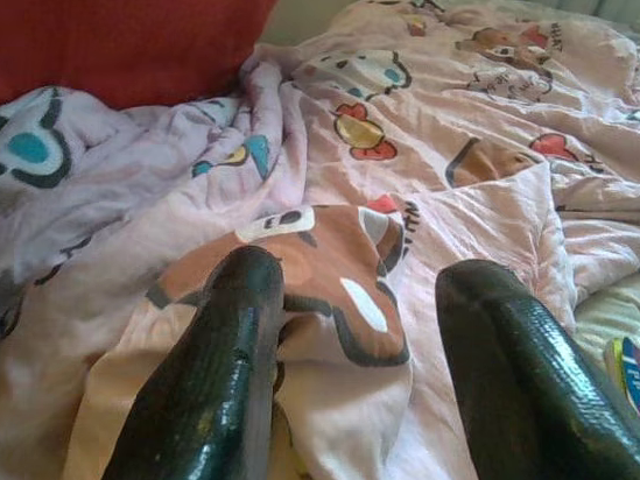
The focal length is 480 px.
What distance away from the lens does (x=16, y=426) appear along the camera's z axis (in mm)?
258

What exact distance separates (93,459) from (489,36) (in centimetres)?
100.5

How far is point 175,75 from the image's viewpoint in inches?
22.23

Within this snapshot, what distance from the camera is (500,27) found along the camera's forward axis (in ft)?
3.29

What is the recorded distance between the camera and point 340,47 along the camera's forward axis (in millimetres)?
799

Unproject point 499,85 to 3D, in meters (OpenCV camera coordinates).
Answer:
(0.299, -0.257, 0.789)

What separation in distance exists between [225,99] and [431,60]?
0.40 metres

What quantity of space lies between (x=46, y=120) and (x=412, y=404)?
0.34 meters

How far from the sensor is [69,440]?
10.00 inches

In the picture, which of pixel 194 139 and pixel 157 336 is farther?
pixel 194 139

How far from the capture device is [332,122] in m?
0.62

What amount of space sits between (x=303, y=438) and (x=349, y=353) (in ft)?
0.17

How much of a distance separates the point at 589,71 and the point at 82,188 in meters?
0.93

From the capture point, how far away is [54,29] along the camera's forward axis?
1.184 feet

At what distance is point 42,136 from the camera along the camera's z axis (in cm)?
35.3

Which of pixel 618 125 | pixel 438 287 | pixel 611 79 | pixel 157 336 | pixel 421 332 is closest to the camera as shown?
pixel 438 287

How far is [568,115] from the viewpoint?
2.324 feet

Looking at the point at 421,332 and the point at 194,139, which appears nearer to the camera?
the point at 421,332

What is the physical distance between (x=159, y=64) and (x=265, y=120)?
130mm

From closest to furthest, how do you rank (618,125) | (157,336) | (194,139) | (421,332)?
(157,336), (421,332), (194,139), (618,125)

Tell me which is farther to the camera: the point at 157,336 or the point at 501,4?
the point at 501,4

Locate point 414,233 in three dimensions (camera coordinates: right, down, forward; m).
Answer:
(0.088, -0.005, 0.444)

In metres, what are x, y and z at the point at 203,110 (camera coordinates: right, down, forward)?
(-0.127, -0.140, 0.517)
